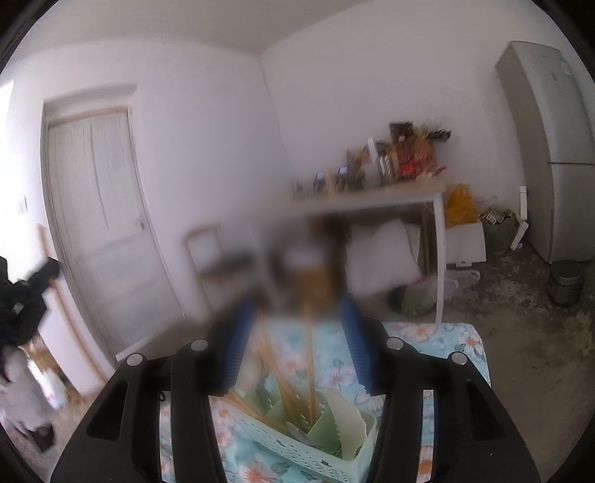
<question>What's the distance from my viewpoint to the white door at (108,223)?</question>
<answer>Approximately 1.33 m.</answer>
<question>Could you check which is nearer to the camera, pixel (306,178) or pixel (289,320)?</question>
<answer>Pixel (289,320).</answer>
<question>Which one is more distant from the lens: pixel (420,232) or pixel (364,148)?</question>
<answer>Pixel (364,148).</answer>
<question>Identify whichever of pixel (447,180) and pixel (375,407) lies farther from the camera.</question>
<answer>Pixel (447,180).</answer>
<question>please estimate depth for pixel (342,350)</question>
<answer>Approximately 0.41 m.</answer>
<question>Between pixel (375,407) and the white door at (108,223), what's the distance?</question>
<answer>Approximately 1.93 m.</answer>
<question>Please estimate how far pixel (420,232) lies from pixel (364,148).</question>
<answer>Approximately 0.95 m.</answer>
